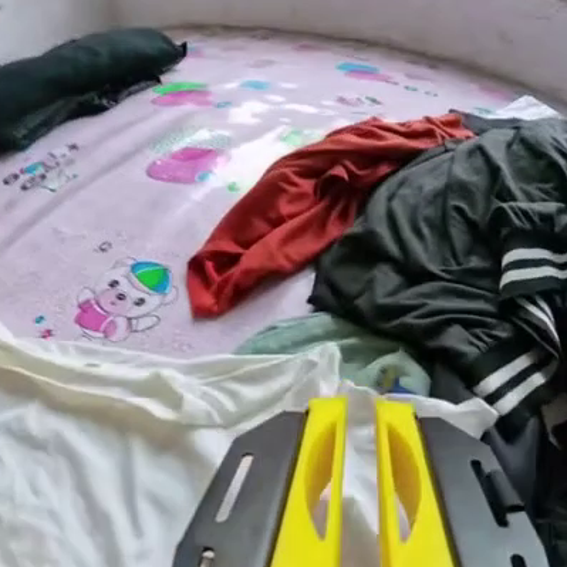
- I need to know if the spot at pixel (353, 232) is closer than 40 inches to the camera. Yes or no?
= yes
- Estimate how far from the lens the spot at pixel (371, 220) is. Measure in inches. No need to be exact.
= 15
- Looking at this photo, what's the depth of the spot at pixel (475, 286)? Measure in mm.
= 305
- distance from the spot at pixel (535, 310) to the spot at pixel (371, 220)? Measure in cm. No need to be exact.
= 17
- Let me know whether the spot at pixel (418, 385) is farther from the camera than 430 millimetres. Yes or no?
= no
